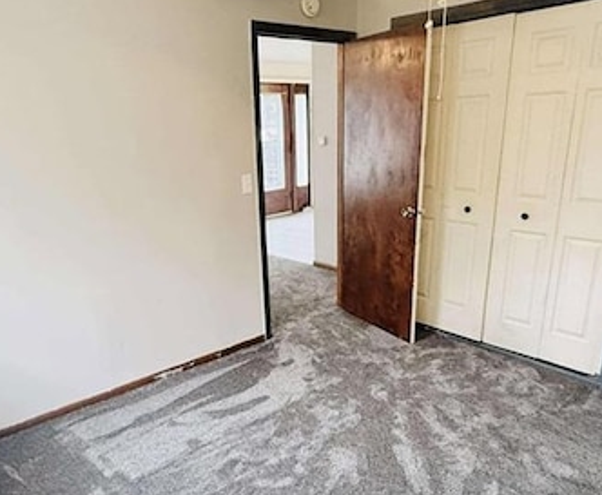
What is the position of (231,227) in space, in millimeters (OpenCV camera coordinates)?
(-447, -112, 3210)

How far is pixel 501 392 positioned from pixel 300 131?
594 cm

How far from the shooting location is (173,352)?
3.03m

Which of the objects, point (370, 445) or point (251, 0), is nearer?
point (370, 445)

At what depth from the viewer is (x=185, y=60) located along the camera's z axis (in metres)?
2.83

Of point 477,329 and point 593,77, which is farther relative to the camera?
point 477,329

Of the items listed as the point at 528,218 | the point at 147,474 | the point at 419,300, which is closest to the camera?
the point at 147,474

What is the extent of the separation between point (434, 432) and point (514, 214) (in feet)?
4.65

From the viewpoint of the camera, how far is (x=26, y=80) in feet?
7.46

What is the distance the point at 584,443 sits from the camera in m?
2.36

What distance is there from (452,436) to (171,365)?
1.64 meters

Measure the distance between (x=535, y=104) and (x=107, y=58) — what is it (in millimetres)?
2241

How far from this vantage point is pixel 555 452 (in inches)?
90.2

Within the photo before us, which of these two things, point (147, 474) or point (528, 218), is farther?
point (528, 218)

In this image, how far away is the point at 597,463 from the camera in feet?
7.27

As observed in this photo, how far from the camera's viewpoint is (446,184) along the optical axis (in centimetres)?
346

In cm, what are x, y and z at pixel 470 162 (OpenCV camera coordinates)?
(103, -51, 330)

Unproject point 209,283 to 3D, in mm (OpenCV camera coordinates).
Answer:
(-579, 236, 3156)

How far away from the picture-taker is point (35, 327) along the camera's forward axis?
95.9 inches

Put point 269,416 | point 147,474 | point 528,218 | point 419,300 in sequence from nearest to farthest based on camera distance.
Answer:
point 147,474 → point 269,416 → point 528,218 → point 419,300

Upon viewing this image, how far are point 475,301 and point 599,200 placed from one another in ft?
3.11

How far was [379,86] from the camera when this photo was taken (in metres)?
3.37

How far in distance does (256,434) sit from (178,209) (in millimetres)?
1322
